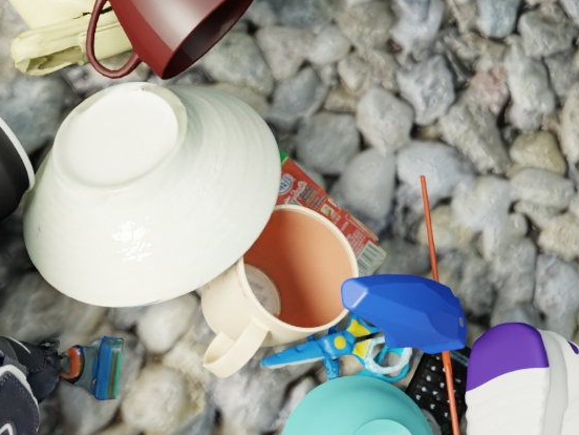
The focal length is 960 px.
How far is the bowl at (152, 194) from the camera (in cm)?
60.4
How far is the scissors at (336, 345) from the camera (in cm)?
69.7
